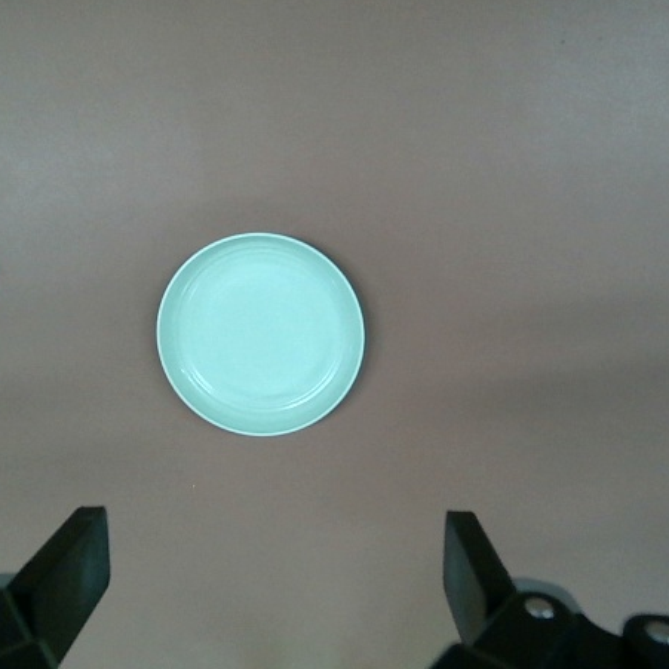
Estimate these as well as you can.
The approach depth from the fingertips to the blue plate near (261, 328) is about 40.6 centimetres.
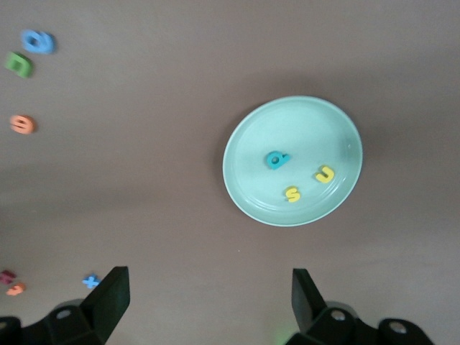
The approach depth from the fingertips to the blue plate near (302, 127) is about 23.8 centimetres.
